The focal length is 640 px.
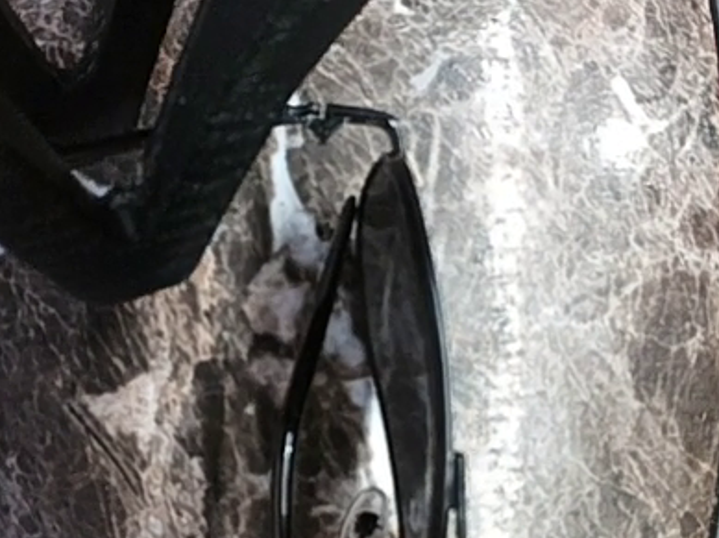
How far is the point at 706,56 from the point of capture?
0.12 meters

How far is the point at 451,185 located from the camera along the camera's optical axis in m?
0.12

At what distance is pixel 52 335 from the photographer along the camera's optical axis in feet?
0.36

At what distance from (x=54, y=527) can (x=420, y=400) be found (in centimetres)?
7.7

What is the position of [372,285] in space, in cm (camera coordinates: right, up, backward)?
(0.2, -0.3, -11.3)

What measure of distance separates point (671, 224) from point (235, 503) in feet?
0.34

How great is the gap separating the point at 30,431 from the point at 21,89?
0.07 metres

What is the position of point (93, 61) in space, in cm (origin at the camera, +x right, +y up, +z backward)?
(-4.2, 3.3, -9.2)

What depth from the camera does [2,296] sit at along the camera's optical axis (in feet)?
0.36

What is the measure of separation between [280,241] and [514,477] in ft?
0.21

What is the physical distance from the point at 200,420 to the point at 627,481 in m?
0.09

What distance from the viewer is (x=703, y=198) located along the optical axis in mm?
123

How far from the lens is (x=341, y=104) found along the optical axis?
117 mm

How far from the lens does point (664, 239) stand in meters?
0.12

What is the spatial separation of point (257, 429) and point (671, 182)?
9.8cm

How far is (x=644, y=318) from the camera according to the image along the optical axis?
0.397ft

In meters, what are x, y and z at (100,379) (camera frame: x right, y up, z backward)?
(-0.048, -0.021, -0.111)

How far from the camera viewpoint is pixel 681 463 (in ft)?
0.40
